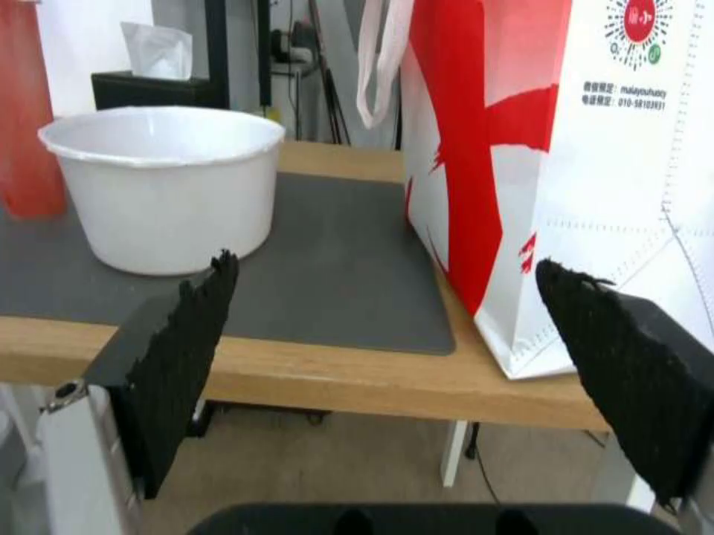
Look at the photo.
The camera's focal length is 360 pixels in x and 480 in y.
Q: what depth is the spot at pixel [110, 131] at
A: Maybe 427 millimeters.
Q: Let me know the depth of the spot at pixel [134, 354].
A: Looks like 75 millimeters.
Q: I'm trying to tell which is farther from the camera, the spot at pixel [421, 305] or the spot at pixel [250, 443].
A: My answer is the spot at pixel [250, 443].
